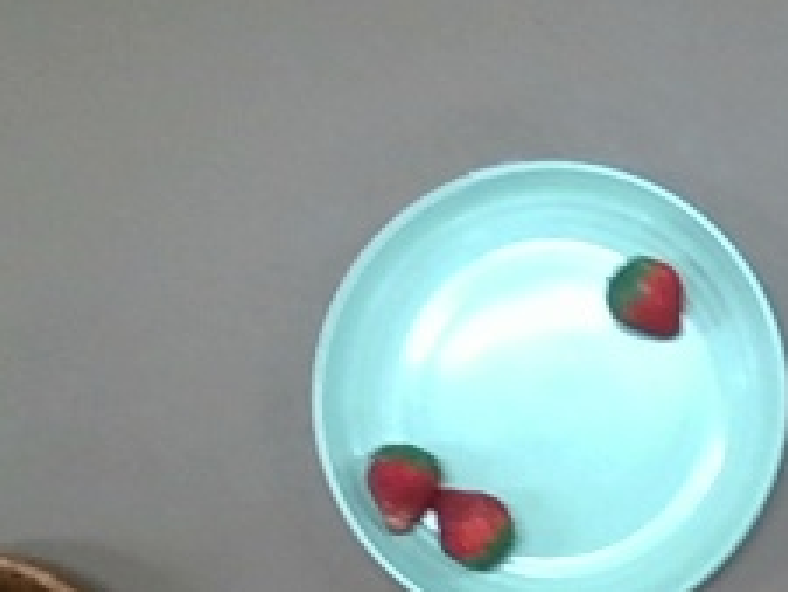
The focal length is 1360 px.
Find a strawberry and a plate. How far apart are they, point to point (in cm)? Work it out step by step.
Strawberry: pixel (642, 288), depth ≈ 55.6 cm
Plate: pixel (471, 341), depth ≈ 58.8 cm
Gap in the image plane ≈ 7.5 cm
Depth gap = 58.8 - 55.6 = 3.2 cm
Straight-line distance = √(gap in the image plane² + depth gap²) = √(7.5² + 3.2²) = 8.2 cm
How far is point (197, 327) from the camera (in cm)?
60.0
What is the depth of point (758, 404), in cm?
56.8
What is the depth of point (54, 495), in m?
0.61
